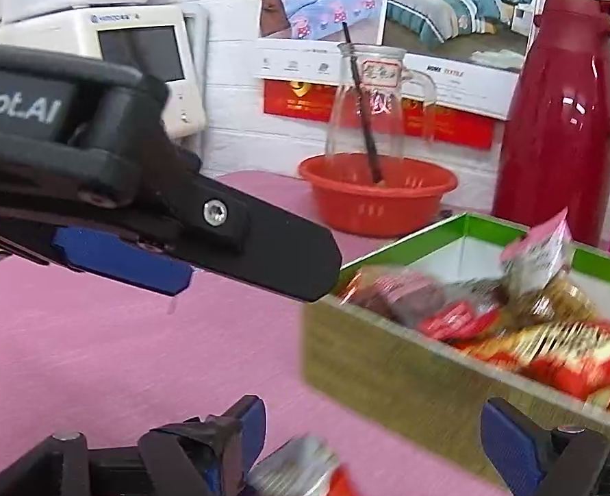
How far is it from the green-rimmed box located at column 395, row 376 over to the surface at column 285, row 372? 10 centimetres
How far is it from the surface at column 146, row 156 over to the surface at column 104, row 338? 32 centimetres
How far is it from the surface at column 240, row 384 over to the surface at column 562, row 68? 43 centimetres
